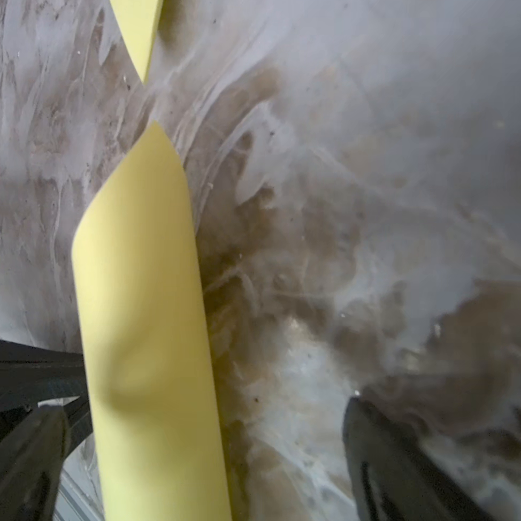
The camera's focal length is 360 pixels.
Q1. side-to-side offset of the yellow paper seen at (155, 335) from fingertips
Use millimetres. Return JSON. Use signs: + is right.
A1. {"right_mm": -15}

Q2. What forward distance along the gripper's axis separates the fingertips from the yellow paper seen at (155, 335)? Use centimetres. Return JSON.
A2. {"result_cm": 1.4}

